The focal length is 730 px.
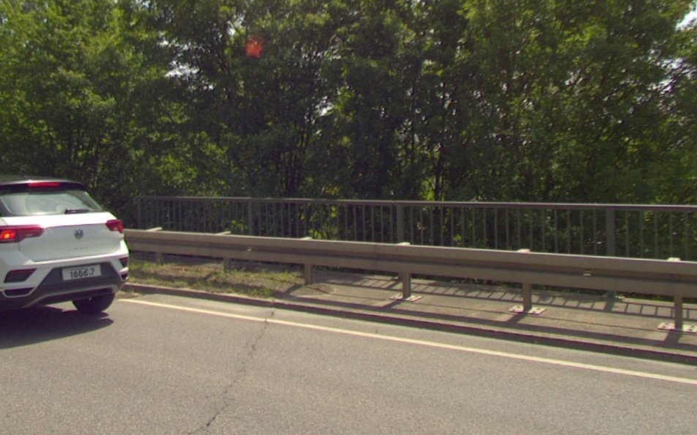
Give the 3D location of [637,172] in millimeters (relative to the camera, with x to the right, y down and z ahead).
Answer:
(4149, -683, 11652)

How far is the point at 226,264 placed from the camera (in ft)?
21.5

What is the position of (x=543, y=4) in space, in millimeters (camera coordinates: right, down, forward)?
(2629, -2861, 10515)

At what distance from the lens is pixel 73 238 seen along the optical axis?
18.6ft

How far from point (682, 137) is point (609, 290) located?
5567 mm

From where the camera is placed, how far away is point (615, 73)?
11741 mm

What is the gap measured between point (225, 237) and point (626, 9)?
294 inches

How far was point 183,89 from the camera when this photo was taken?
14.6 meters

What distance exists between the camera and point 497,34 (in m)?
11.1

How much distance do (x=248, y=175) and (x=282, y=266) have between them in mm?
6565

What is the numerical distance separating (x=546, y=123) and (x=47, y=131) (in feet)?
40.2

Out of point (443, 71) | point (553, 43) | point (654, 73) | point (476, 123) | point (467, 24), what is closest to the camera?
point (553, 43)

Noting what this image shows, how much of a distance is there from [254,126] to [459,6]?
170 inches

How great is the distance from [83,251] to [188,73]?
32.6 feet

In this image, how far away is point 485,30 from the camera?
1148 cm

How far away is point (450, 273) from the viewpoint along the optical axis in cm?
793

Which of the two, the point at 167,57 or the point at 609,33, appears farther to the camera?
the point at 167,57

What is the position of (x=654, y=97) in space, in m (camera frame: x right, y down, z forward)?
(4.31, -1.71, 11.39)

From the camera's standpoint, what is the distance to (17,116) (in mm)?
18990

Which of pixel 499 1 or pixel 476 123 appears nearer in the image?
pixel 499 1

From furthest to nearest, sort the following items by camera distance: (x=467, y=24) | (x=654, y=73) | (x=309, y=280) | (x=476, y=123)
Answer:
(x=476, y=123)
(x=467, y=24)
(x=654, y=73)
(x=309, y=280)

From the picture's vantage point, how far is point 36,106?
1962cm

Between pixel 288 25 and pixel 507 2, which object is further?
pixel 288 25
